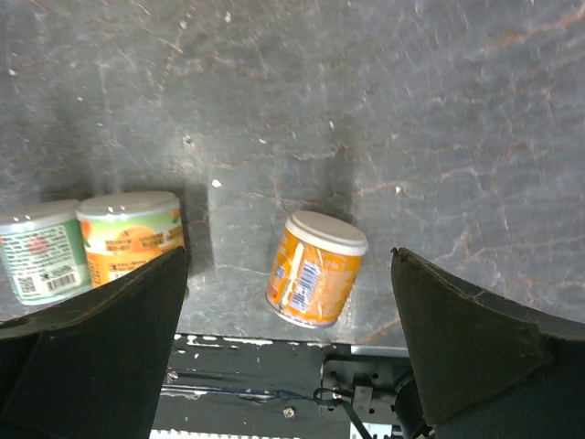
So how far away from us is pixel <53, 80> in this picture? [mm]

300

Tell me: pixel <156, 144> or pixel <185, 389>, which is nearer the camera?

pixel <156, 144>

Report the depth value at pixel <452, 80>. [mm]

284

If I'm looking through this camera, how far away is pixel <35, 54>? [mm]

296

